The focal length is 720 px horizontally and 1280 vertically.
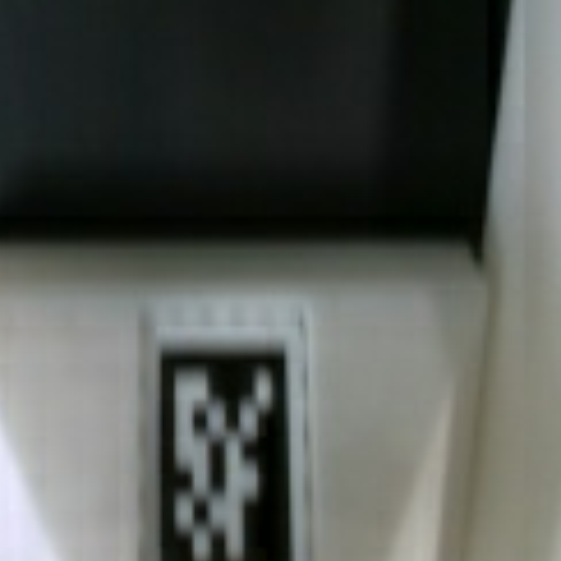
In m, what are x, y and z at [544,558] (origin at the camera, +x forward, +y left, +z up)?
(0.108, -0.037, -0.022)

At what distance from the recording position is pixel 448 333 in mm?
117

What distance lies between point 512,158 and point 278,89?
37 millimetres

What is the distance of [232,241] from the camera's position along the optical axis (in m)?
0.122

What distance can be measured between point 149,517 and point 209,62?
4.1 centimetres

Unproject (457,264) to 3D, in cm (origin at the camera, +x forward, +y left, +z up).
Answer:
(12.3, -2.9, 0.2)

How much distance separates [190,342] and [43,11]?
0.122 ft

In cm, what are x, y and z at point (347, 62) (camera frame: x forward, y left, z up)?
(11.9, -1.1, 2.0)

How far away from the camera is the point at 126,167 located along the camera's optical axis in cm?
11.7

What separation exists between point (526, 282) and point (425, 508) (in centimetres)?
2.5

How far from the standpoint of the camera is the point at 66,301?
103 millimetres

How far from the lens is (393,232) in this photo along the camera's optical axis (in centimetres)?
12.7

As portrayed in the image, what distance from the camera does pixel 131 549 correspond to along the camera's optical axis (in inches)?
4.07

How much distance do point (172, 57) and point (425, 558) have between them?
6.0cm

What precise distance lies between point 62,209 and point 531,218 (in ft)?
0.239

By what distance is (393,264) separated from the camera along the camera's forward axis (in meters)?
0.119

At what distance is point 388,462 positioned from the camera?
114 millimetres

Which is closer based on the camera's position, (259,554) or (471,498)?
(259,554)

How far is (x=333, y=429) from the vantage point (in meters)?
0.111
